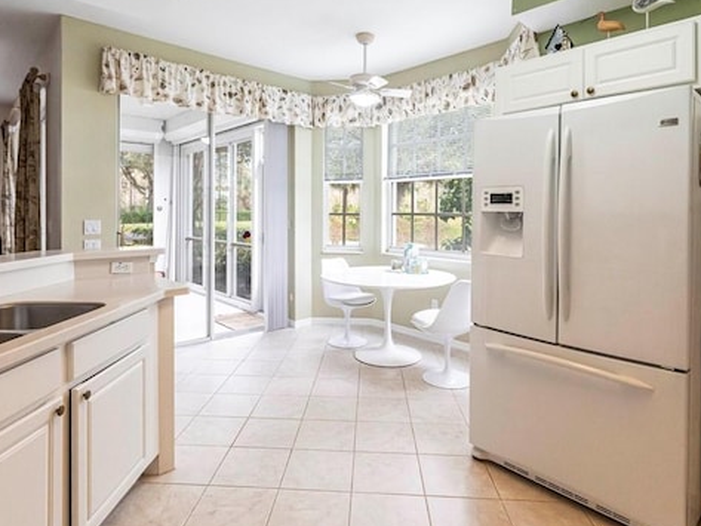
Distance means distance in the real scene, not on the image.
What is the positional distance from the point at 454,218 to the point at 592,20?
1949 mm

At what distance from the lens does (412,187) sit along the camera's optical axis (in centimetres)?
451

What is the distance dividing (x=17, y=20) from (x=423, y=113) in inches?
130

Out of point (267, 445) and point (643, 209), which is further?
point (267, 445)

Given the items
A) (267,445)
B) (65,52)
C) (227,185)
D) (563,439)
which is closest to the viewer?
(563,439)

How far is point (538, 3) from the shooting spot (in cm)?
254

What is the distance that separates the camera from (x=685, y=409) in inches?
65.7

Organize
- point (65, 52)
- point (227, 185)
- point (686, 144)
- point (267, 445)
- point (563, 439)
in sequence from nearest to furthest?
1. point (686, 144)
2. point (563, 439)
3. point (267, 445)
4. point (65, 52)
5. point (227, 185)

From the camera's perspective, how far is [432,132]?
4301mm

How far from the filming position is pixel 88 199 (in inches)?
127

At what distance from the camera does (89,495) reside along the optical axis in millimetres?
1553

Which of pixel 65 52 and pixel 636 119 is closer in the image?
pixel 636 119

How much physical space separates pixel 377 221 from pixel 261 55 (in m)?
2.00

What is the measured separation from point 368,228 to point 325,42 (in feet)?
6.38

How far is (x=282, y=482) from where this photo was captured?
2.13 m

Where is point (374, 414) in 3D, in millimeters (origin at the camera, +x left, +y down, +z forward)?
(-153, 966, 2857)

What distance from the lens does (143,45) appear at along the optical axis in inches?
137

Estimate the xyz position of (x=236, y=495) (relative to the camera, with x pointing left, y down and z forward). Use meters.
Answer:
(0.52, 1.05, 2.03)

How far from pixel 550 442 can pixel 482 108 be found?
287cm

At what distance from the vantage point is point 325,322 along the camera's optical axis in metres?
4.99

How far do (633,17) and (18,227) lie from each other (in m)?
4.72

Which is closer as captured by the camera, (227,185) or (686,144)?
(686,144)

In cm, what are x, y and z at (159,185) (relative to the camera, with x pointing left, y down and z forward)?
(296, -120, 671)
